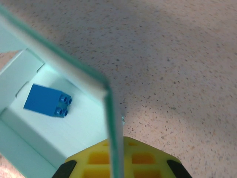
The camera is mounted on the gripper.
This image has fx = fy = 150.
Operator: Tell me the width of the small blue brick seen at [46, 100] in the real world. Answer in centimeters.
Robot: 3.1 centimeters
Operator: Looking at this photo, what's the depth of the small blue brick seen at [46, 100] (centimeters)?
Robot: 17.0 centimeters
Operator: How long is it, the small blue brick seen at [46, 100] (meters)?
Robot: 0.050 meters
